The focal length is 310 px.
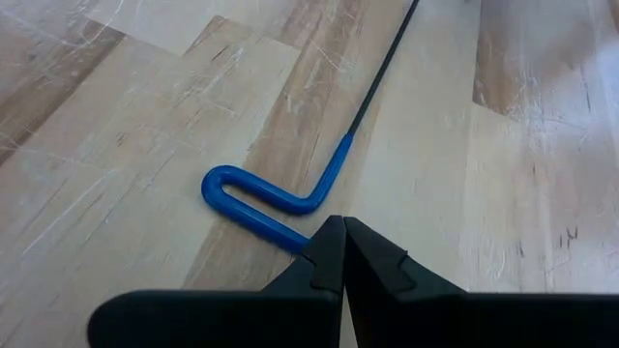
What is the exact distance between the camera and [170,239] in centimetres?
12.0

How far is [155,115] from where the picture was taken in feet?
0.45

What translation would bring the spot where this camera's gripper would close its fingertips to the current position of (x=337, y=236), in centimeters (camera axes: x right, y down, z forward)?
(-0.3, -0.3, -2.3)

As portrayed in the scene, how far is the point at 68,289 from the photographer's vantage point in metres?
0.11

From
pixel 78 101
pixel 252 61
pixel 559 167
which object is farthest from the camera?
pixel 559 167

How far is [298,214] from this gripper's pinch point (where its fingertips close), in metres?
0.03

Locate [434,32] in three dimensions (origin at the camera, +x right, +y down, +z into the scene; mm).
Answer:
(84, -99, 213)

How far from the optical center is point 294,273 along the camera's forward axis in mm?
66

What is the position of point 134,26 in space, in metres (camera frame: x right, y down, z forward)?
(-0.088, -0.075, 0.154)

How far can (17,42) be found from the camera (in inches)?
5.30

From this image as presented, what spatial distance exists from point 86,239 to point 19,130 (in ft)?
0.17

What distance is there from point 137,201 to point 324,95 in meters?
0.10

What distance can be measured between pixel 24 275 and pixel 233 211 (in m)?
0.07

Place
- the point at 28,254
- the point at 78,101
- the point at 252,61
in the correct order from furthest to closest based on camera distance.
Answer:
the point at 252,61 > the point at 78,101 > the point at 28,254

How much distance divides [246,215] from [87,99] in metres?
0.09

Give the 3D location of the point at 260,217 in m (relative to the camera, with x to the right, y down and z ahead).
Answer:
(-0.021, 0.016, 0.125)

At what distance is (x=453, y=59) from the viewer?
207mm

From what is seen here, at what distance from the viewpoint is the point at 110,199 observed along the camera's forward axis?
120 millimetres

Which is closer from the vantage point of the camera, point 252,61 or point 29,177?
point 29,177

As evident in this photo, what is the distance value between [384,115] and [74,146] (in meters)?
0.14

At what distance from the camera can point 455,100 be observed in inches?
7.50

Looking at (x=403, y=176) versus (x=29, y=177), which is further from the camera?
(x=403, y=176)

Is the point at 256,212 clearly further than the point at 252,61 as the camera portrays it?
No

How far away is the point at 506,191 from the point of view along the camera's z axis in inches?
6.66

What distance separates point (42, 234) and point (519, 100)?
0.26 m

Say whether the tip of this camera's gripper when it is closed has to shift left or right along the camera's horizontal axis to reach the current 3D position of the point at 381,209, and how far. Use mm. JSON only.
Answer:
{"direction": "right", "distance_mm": 22}

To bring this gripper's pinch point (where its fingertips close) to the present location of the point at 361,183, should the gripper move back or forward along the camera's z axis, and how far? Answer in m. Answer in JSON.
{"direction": "forward", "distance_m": 0.040}
